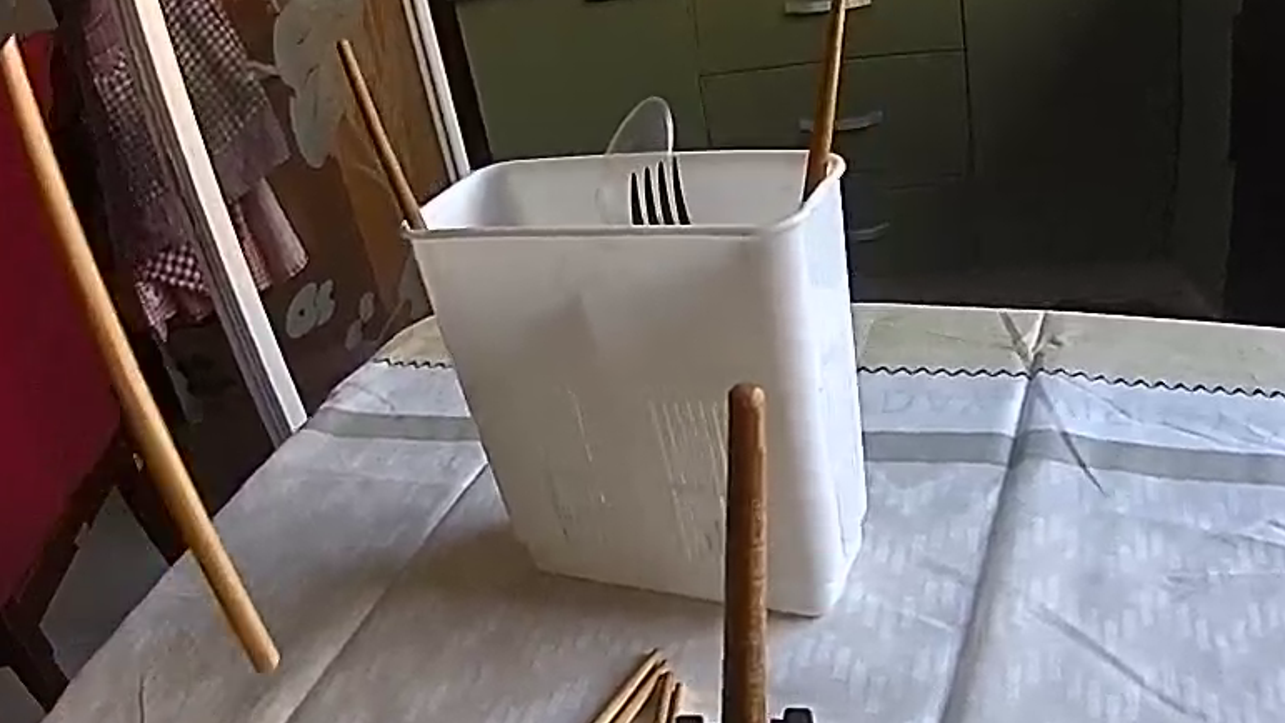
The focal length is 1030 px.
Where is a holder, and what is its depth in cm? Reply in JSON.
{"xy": [652, 392], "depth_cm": 33.3}
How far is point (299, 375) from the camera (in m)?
1.121
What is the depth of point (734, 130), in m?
1.762
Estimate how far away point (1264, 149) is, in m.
1.336
